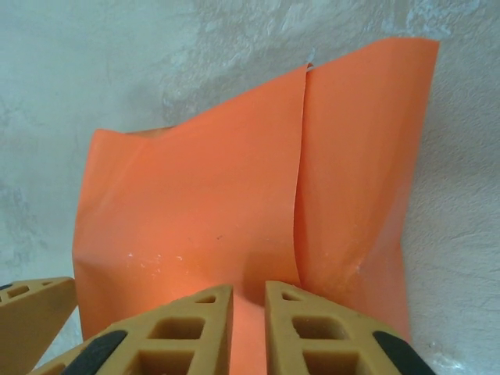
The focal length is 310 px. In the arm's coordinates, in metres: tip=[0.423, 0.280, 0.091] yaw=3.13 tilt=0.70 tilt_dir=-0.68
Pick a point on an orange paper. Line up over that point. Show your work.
Orange paper: at (198, 205)
Where the gripper would land: (253, 295)
Error right in the picture ≈ -0.029 m
Error up in the picture ≈ 0.026 m
Picture right, in the arm's axes = (cos(yaw), sin(yaw)) = (cos(3.13), sin(3.13)) = (-1.000, 0.012)
Picture up, in the arm's axes = (-sin(yaw), cos(yaw)) = (-0.012, -1.000)
Move = error right * picture right + error up * picture up = -0.029 * (-1.000, 0.012) + 0.026 * (-0.012, -1.000) = (0.029, -0.026) m
New position = tip + move = (0.423, 0.280) + (0.029, -0.026) = (0.452, 0.254) m
Length of the move = sqrt(0.029^2 + (-0.026)^2) = 0.039 m
Lined up before moving (within 0.02 m)? 0.039 >= 0.02, so no
